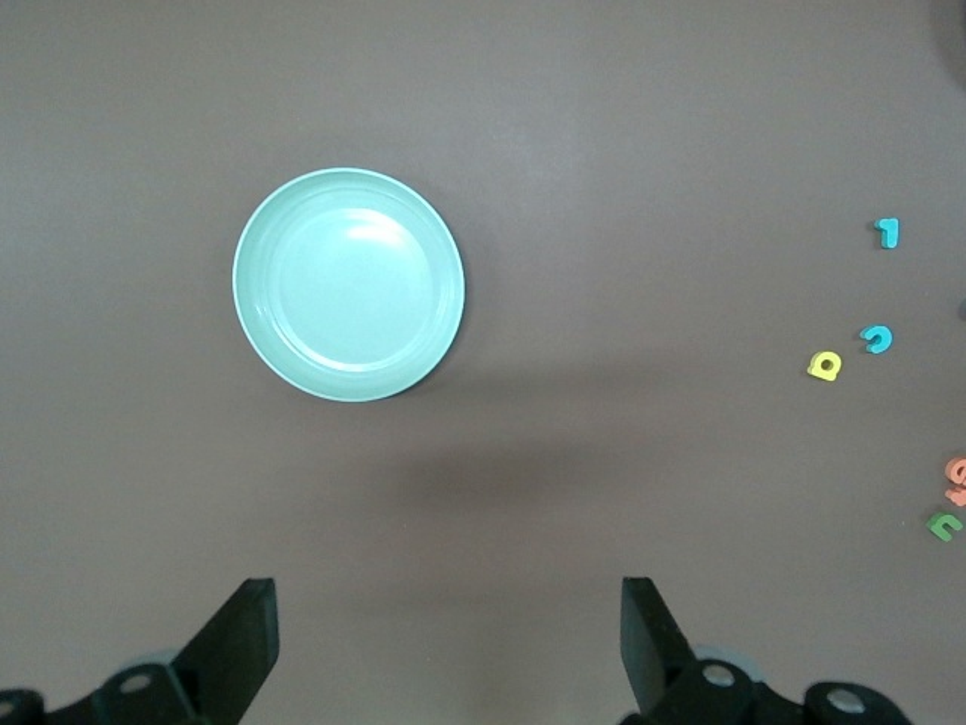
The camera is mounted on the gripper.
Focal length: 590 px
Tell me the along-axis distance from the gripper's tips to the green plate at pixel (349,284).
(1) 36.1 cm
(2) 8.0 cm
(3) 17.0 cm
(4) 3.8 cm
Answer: 1
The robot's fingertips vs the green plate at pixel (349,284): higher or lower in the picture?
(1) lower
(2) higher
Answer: 1
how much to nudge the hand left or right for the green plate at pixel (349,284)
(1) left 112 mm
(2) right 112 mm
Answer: 1
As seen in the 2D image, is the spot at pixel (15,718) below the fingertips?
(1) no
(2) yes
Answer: 2
